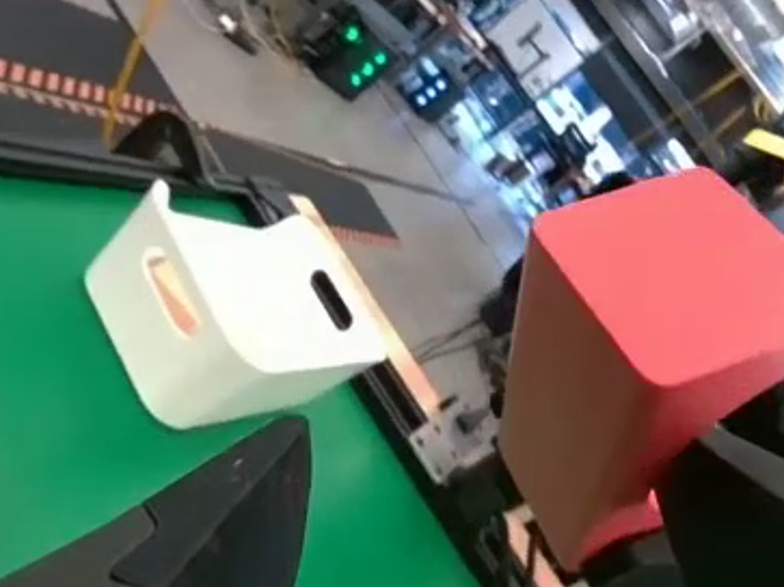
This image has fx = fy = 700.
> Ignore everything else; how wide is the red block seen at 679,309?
3.2 cm
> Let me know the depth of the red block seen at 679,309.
8.5 cm
